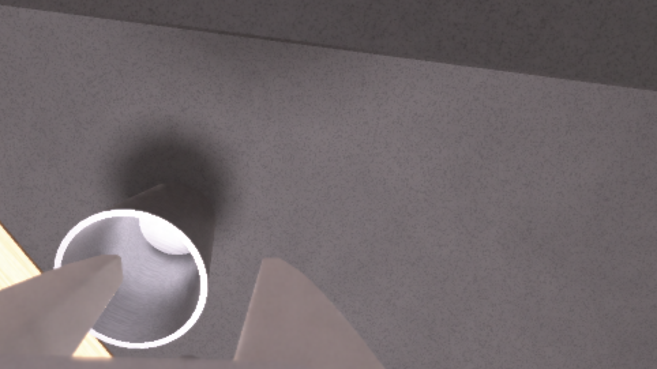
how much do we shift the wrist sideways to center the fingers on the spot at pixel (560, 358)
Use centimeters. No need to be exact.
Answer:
21 cm to the right
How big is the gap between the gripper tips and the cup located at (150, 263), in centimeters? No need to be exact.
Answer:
About 17 cm
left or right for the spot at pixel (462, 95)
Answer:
Right
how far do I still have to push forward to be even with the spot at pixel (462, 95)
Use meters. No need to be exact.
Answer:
About 0.17 m
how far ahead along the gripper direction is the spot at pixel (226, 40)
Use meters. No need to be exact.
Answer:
About 0.17 m
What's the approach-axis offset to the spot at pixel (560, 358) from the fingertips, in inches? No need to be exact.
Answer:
About 7 in
